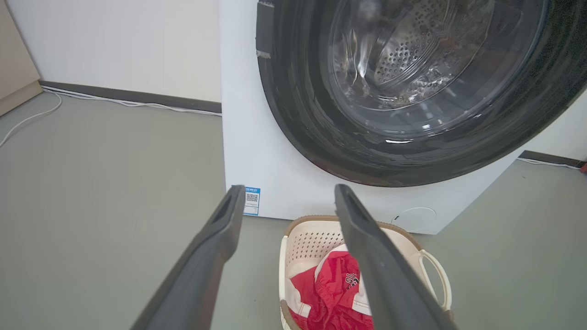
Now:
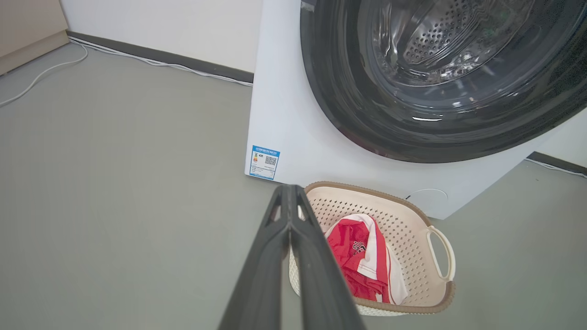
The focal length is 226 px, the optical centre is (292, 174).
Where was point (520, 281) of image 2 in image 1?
[523, 290]
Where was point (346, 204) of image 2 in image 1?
[334, 235]
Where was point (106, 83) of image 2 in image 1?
[80, 131]
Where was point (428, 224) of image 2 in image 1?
[419, 248]
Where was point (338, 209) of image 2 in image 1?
[326, 241]
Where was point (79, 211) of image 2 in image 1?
[51, 274]
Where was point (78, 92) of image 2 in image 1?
[51, 143]
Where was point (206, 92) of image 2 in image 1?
[184, 128]
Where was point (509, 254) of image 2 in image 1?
[508, 262]
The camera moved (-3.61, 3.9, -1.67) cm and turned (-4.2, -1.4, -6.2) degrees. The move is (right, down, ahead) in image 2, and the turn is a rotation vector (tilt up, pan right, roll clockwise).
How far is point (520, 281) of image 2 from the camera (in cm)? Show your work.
Match in image 1: (523, 290)
Lens distortion: too large to triangulate
Depth ≈ 62.5 cm
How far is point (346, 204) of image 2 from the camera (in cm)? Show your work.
Match in image 1: (334, 235)
Lens distortion: small
With the camera's turn undone = (334, 235) rotated by (4.2, 1.4, 6.2) degrees = (333, 222)
Disparity in y = 222 - 204 = 18 px
Pixels from centre = 222 - 174 = 48 px
Depth = (focal length · move down - pixels from centre · move ahead) / disparity = (226 · 3.9 - 48 · (-1.67)) / 18 = (881.4 - (-80.16)) / 18 = 961.56 / 18 = 53.4 cm
